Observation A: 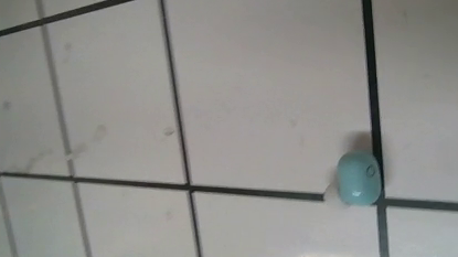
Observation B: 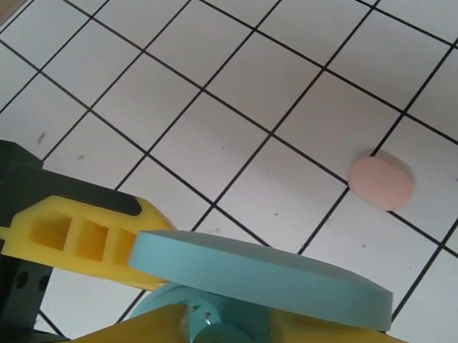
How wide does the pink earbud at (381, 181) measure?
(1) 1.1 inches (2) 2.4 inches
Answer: 2
